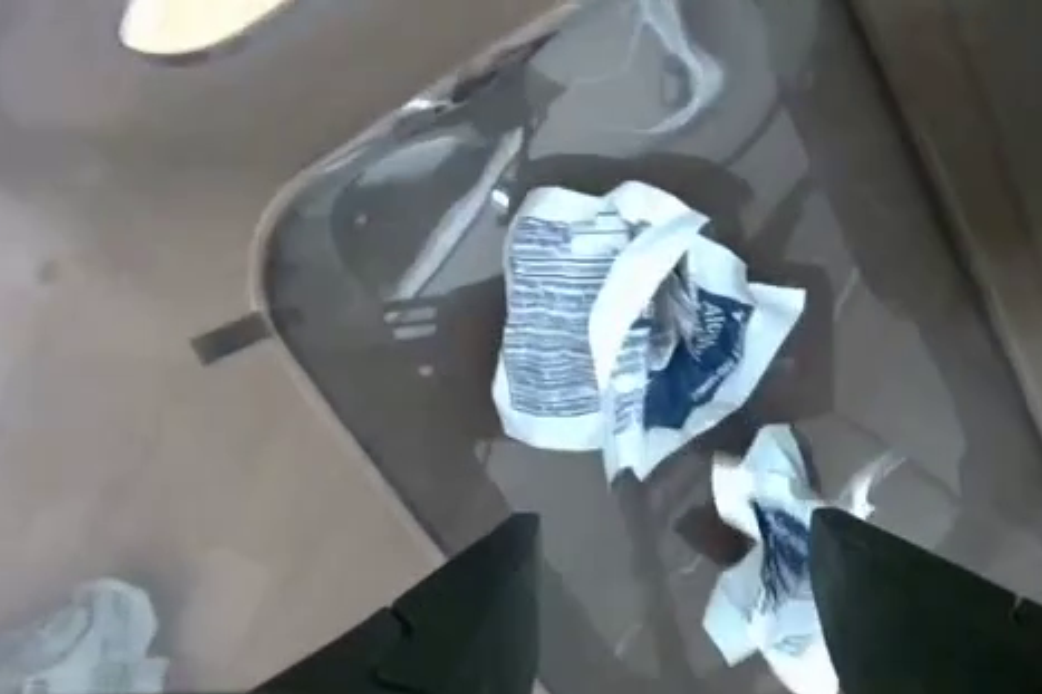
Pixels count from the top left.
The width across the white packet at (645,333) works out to 5.0 cm.
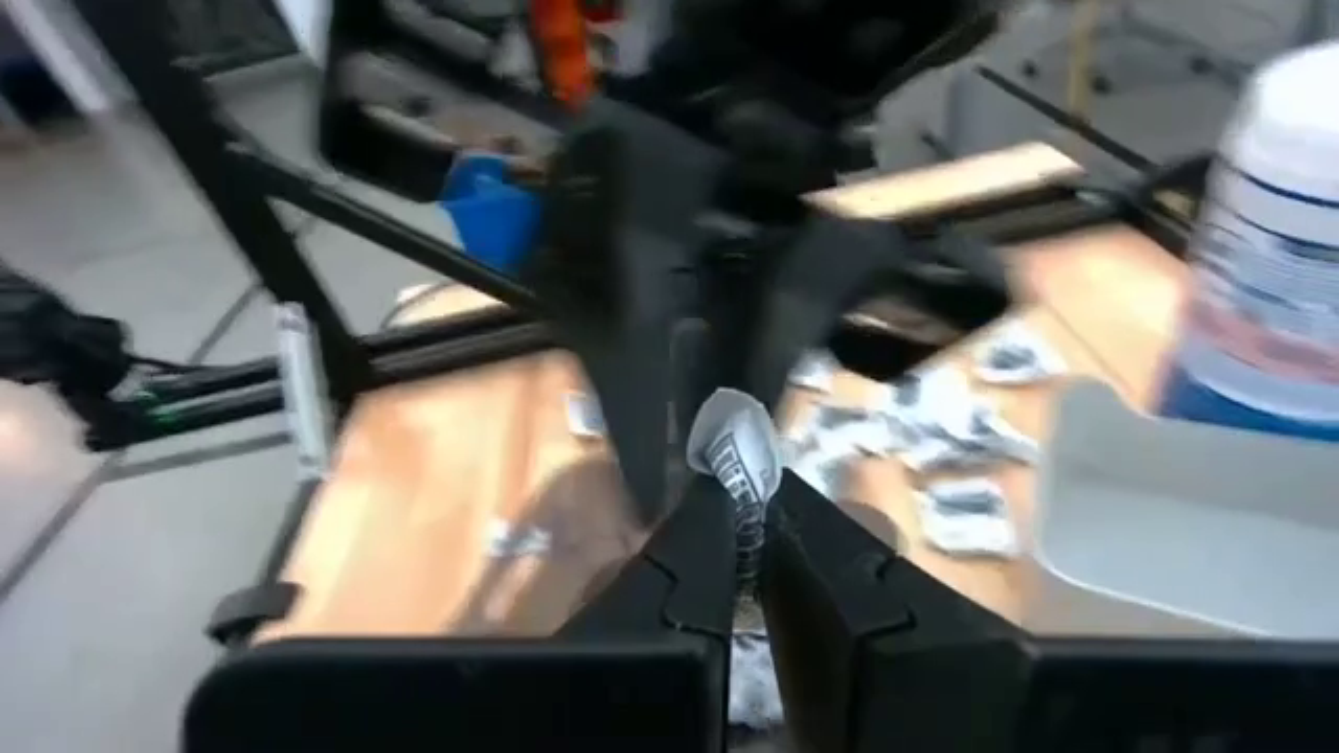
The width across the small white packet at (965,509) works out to 4.9 cm.
